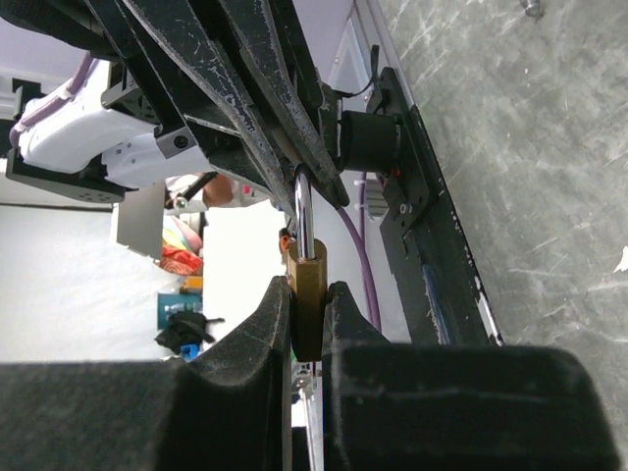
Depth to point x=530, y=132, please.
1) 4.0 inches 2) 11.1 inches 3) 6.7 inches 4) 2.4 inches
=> 2
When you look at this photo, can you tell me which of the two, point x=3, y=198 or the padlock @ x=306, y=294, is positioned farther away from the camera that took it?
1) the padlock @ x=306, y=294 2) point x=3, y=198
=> 2
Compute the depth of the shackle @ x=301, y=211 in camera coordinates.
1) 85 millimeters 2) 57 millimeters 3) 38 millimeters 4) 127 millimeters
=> 4
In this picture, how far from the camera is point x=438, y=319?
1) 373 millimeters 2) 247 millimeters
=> 1
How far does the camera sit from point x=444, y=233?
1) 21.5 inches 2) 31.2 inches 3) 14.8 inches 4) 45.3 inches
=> 3
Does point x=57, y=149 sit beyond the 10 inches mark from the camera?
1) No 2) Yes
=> 2
